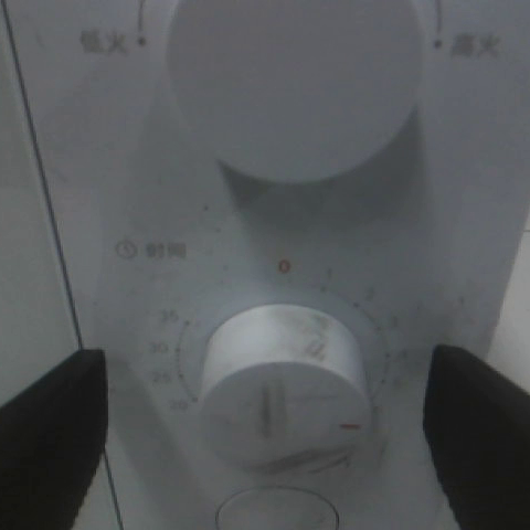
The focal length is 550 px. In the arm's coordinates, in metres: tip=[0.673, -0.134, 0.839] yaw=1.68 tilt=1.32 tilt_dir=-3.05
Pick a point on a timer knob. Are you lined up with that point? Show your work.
Timer knob: at (284, 393)
Going straight down, the gripper lands at: (267, 387)
Error right in the image ≈ 0.003 m
Error up in the image ≈ -0.006 m
Image right, in the arm's axes = (cos(yaw), sin(yaw)) = (cos(1.68), sin(1.68)) = (-0.109, 0.994)
Image up, in the arm's axes = (-sin(yaw), cos(yaw)) = (-0.994, -0.109)
Move = error right × image right + error up × image up = 0.003 × (-0.109, 0.994) + (-0.006) × (-0.994, -0.109) = (0.006, 0.004) m
Goal = tip + move = (0.673, -0.134) + (0.006, 0.004) = (0.679, -0.130) m
Distance to move = √(0.006² + 0.004²) = 0.007 m
Lined up (within 0.02 m)? 0.007 < 0.02, so yes
